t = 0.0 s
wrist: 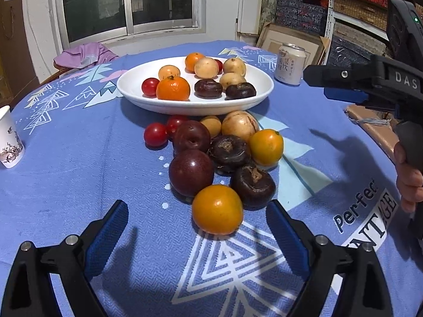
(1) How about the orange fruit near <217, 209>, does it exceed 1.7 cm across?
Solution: yep
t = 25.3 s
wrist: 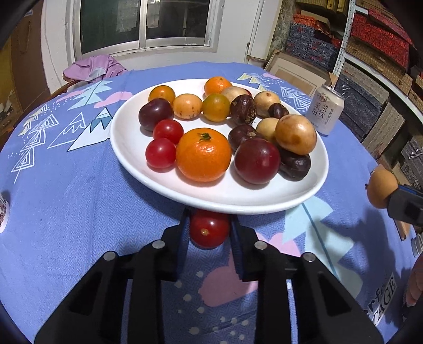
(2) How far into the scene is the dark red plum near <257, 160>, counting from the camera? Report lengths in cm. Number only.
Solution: 12.1
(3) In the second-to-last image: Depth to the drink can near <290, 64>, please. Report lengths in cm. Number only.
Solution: 31.9
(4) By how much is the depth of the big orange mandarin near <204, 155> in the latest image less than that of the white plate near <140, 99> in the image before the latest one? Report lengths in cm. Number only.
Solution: 8.7
